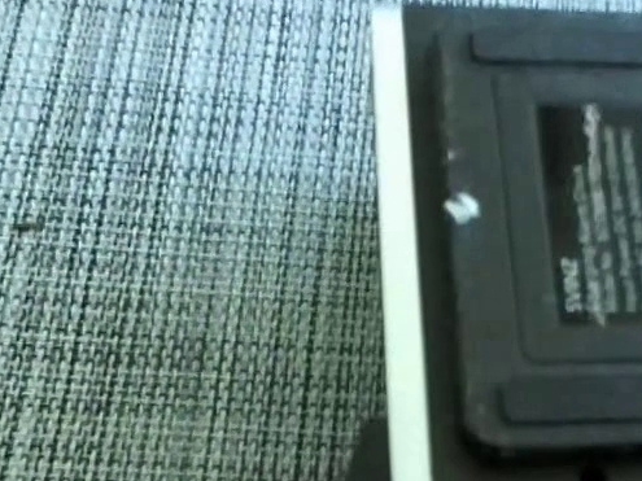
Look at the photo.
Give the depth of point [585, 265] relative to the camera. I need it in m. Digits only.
0.143
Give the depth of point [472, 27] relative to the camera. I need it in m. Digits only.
0.165
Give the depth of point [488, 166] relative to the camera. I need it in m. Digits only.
0.152
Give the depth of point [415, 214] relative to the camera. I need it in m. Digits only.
0.153
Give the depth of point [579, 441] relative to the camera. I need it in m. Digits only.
0.130
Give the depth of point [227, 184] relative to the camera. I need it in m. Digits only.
0.222
